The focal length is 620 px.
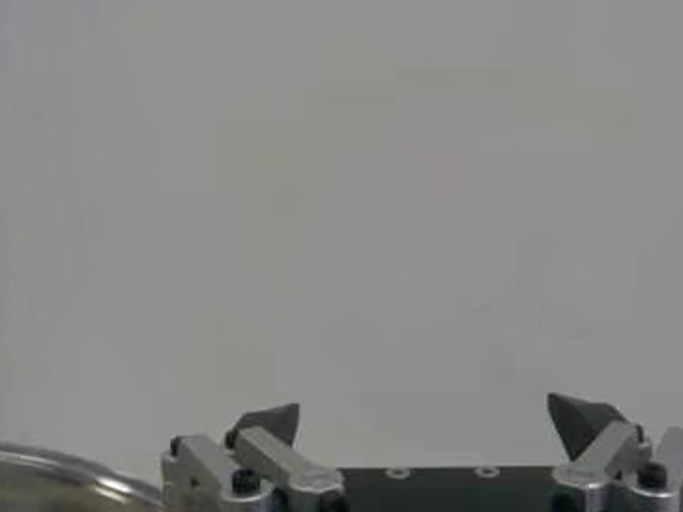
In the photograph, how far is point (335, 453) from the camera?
23.87 inches

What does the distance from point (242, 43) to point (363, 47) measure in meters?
0.162

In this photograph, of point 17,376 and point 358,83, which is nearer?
point 358,83

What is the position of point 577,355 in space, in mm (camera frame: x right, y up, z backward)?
(204, -86, -516)

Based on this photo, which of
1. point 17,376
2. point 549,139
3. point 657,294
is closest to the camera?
point 657,294

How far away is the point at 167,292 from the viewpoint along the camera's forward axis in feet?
2.391

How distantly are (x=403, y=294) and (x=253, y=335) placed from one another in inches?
6.86

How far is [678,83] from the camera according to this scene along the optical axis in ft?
1.678

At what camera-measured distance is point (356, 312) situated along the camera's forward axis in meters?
0.625

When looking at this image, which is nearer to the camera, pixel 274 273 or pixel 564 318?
pixel 564 318

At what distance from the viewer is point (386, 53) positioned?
654 mm

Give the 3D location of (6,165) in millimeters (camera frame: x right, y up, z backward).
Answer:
(-449, 122, -882)

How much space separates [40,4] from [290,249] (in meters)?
0.565

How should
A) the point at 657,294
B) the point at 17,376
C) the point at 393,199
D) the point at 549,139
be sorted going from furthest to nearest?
the point at 17,376 > the point at 393,199 > the point at 549,139 > the point at 657,294

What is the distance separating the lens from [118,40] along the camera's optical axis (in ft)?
2.753

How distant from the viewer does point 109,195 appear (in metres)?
0.794

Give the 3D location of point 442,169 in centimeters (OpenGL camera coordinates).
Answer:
(9.9, 8.4, -59.9)

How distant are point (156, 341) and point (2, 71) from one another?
1.608 feet

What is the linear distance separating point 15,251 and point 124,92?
0.249 meters

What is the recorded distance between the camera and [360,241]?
0.636 m

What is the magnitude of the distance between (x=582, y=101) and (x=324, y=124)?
266 mm

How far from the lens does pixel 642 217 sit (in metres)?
0.507

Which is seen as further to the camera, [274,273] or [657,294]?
[274,273]
